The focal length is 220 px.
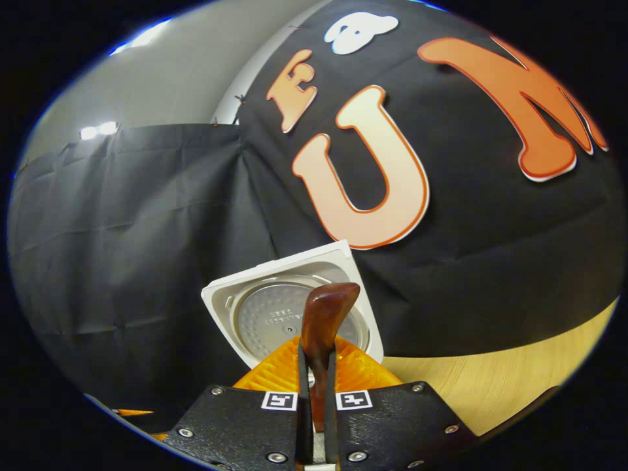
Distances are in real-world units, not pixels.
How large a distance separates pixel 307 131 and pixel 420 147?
274 millimetres

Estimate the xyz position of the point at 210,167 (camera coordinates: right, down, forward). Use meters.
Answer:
(-0.465, -0.348, 0.817)

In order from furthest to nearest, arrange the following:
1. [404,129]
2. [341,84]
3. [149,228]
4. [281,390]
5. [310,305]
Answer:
[149,228] > [341,84] > [404,129] > [310,305] > [281,390]

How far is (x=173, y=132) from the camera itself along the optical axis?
0.72 meters

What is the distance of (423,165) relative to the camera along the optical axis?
0.906 feet

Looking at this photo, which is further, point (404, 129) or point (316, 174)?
point (316, 174)

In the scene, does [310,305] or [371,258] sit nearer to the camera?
[310,305]

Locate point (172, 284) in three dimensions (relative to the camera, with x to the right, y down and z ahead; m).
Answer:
(-0.482, 0.187, 0.578)

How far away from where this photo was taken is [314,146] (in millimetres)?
427

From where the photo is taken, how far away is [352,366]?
91 mm

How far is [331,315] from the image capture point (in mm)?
101

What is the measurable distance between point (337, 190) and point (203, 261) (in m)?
0.57

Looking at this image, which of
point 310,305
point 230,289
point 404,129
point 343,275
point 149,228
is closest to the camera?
point 310,305

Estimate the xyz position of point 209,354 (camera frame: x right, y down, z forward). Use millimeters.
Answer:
(-339, 436, 513)

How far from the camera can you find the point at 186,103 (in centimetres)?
167.5

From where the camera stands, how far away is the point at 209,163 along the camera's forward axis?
822mm

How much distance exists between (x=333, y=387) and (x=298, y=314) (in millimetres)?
179

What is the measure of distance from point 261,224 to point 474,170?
741 mm

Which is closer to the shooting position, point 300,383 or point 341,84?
point 300,383

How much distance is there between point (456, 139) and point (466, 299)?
0.30 m

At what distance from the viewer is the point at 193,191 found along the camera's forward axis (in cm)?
74.2

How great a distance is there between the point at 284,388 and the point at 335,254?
15.2cm

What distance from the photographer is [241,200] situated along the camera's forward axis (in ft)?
2.80
